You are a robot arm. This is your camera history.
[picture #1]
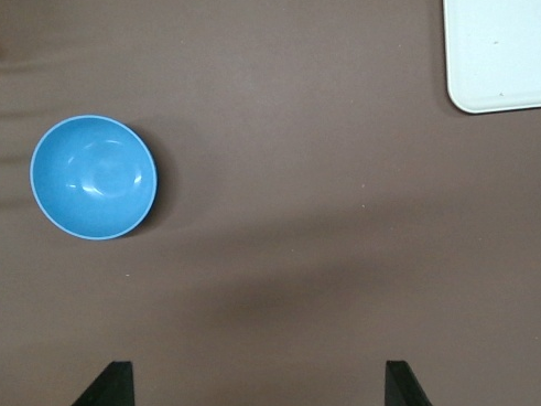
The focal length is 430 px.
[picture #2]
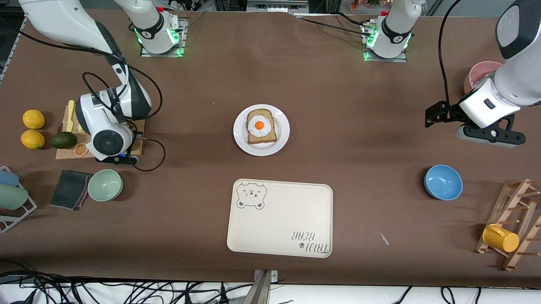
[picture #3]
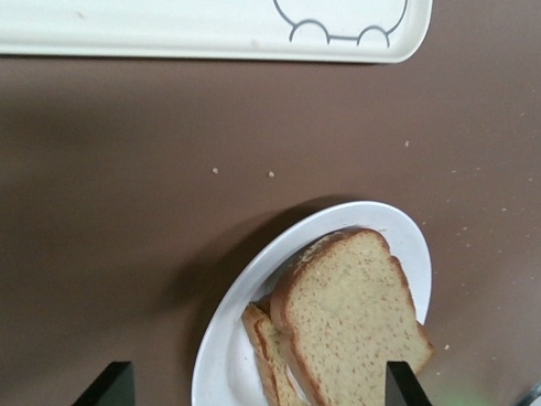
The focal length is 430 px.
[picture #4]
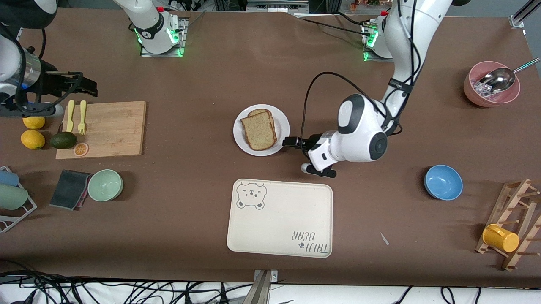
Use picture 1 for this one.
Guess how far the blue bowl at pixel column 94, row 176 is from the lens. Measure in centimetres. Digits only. 50.5
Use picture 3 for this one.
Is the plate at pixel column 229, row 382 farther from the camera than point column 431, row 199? no
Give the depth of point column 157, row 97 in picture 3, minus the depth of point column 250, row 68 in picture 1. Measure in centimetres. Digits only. -26.7
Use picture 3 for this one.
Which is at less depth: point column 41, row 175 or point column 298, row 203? point column 41, row 175
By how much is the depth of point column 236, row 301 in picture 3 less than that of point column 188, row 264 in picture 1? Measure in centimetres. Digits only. 25.9
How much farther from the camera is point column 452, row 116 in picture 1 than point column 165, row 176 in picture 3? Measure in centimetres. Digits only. 25.6
